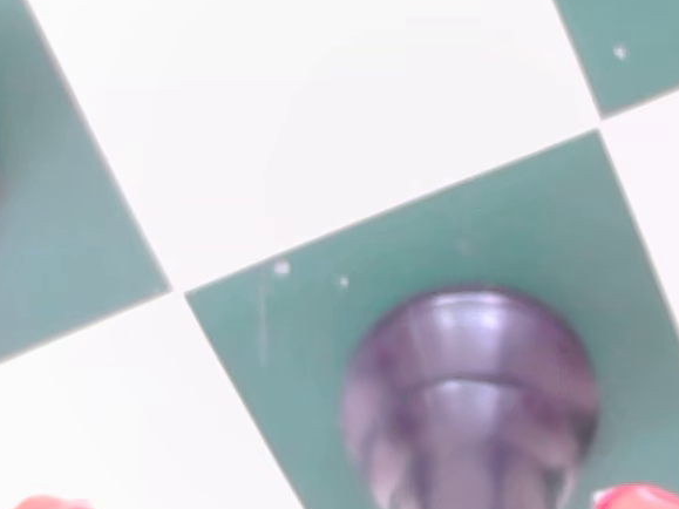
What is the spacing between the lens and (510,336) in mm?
115

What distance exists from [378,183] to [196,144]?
0.58 inches

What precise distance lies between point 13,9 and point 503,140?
4.0cm

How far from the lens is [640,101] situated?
0.11 meters

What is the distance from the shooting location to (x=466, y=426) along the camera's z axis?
0.11 metres

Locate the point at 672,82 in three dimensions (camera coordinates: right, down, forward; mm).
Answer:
(26, -13, 111)

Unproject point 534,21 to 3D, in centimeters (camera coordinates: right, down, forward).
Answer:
(1.5, -1.8, 10.9)

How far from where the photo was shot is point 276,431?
125 millimetres

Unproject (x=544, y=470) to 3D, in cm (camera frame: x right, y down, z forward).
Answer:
(1.5, 1.6, 10.9)

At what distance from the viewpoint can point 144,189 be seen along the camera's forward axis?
0.381ft

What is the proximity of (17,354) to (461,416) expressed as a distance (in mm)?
40

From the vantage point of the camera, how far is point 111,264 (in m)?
0.12

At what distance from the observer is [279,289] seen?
119 mm

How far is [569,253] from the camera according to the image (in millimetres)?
117

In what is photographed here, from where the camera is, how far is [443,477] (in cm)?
10.6
